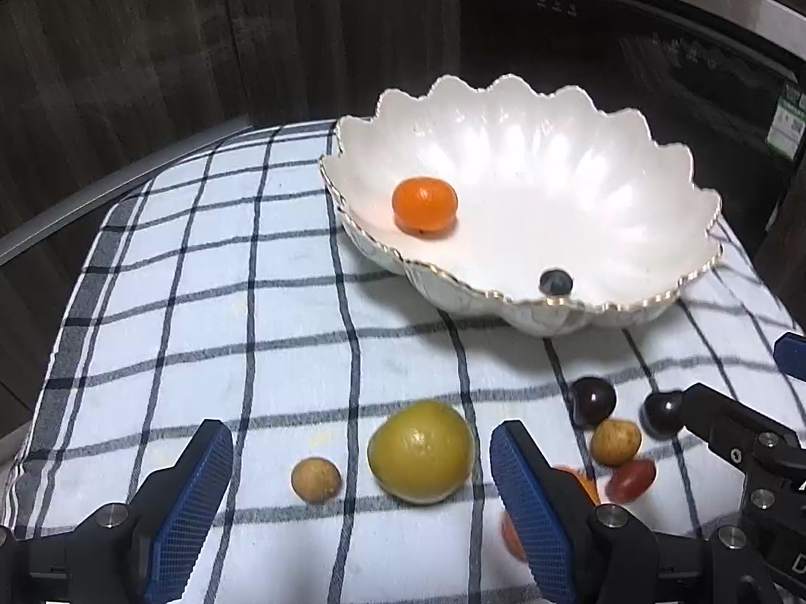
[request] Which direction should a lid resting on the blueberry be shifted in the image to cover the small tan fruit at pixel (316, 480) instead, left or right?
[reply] Left.
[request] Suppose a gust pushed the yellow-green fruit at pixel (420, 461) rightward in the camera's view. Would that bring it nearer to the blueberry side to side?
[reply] Yes.
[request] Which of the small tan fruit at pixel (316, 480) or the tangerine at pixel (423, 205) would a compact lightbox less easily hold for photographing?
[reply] The tangerine.
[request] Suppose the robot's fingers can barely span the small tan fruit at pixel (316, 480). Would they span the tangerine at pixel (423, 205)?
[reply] No.
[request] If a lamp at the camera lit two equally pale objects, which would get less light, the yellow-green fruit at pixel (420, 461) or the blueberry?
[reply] The blueberry.
